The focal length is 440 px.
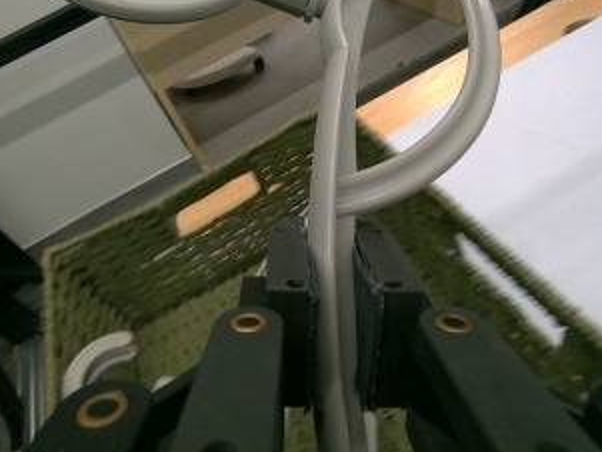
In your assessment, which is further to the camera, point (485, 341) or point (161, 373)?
point (161, 373)

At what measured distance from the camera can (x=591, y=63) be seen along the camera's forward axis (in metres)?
0.47

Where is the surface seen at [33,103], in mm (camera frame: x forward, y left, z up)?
(1184, 755, 347)

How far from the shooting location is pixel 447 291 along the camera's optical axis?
0.32m

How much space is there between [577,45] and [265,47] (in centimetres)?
175.4

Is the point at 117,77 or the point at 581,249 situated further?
the point at 117,77

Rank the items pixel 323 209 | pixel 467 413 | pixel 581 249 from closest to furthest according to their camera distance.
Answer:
pixel 467 413 < pixel 323 209 < pixel 581 249

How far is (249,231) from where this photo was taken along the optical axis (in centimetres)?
38.8

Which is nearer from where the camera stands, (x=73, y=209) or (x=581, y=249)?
(x=581, y=249)

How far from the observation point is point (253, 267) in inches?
15.99

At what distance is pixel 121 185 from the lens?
4.781ft

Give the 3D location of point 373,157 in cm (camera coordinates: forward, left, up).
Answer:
(32.9, -5.4, 5.2)

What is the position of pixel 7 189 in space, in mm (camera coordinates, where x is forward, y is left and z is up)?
(1270, 893, 112)

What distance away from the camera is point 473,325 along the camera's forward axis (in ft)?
0.24

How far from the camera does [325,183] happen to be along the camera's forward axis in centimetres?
10.4

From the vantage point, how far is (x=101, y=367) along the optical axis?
0.918 feet

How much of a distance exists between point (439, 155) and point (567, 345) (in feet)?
0.50

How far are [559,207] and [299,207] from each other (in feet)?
0.71

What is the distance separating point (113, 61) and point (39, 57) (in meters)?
0.19

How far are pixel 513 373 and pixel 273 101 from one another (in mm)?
1751

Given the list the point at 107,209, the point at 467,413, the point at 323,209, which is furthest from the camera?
the point at 107,209

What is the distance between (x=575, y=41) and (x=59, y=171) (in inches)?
53.10

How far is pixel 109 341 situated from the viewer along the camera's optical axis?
0.960 ft
